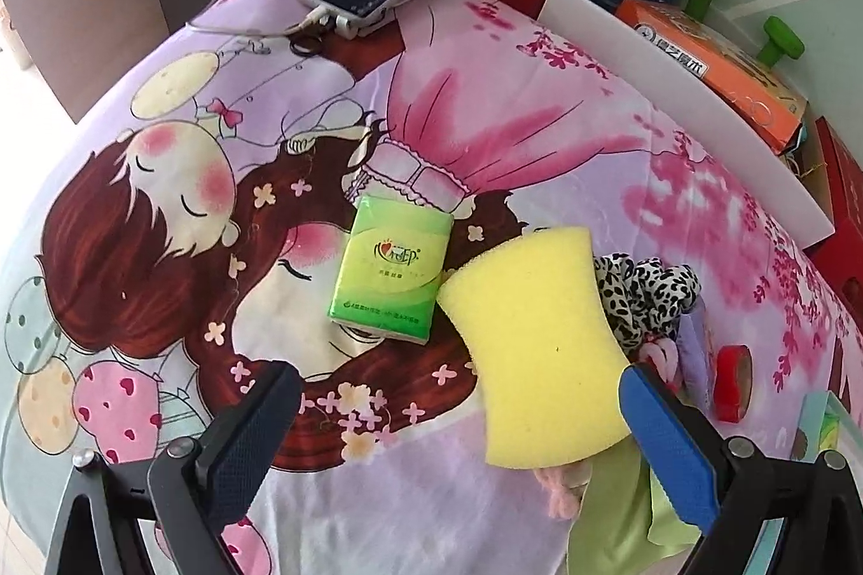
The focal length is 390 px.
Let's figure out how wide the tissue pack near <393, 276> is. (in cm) Around 4.8cm across.
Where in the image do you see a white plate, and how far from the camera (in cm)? I can't tell, because I don't see any white plate.
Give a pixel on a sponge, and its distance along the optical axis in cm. <536, 345>, 15.5cm
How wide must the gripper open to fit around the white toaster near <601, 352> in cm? The camera can't see the white toaster from here.
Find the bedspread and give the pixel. <523, 124>
